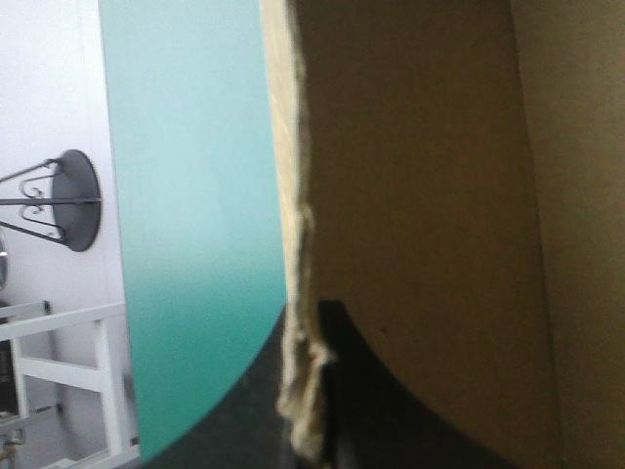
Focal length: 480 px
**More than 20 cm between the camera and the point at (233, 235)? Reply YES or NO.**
YES

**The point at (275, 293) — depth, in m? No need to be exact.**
~0.41 m

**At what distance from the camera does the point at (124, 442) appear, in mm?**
~2144 mm

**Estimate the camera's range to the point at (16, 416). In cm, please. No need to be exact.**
~295 cm

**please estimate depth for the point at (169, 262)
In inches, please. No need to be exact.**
~20 in

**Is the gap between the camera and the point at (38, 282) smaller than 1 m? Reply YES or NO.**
NO

